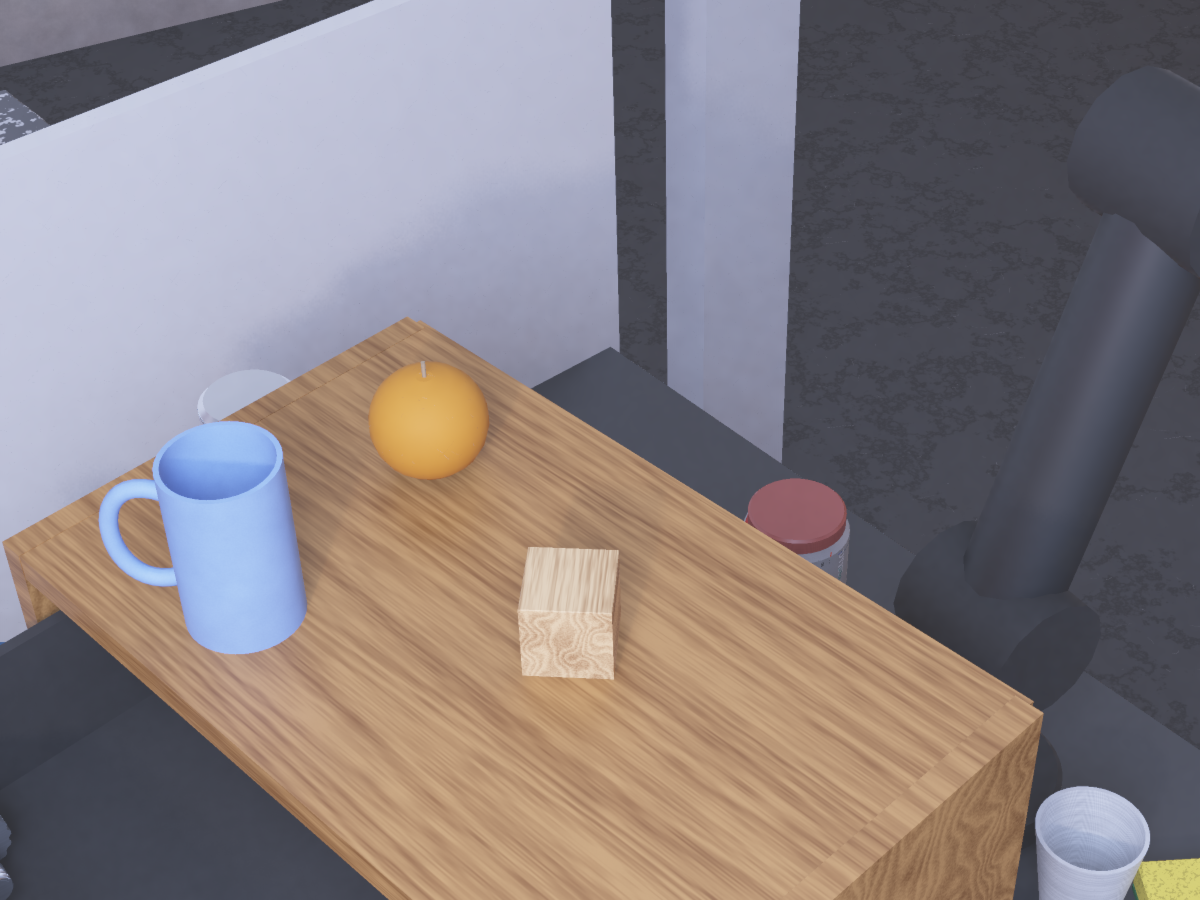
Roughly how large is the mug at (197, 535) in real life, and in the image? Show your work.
True size ≈ 11.9 cm
Opposite edges: (181, 433), (217, 651)
Size in pixels = √((217 − 181)² + (651 − 433)²) = 221 px
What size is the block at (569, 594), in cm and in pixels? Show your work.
True size ≈ 6.7 cm
Opposite edges: (567, 676), (571, 548)
Size in pixels = √((571 − 567)² + (676 − 548)²) = 128 px
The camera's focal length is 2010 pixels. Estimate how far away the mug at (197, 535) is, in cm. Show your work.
Depth = focal length × true size ÷ size in pixels = 2010 × 11.9 ÷ 221 = 108.2 cm
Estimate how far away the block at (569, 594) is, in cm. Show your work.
Depth = focal length × true size ÷ size in pixels = 2010 × 6.7 ÷ 128 = 105.2 cm
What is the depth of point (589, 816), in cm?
98.0
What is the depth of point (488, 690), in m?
1.05
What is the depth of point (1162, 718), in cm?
280.2
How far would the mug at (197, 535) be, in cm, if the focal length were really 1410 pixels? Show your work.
Depth = focal length × true size ÷ size in pixels = 1410 × 11.9 ÷ 221 = 75.9 cm
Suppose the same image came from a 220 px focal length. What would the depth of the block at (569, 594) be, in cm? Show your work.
Depth = focal length × true size ÷ size in pixels = 220 × 6.7 ÷ 128 = 11.5 cm
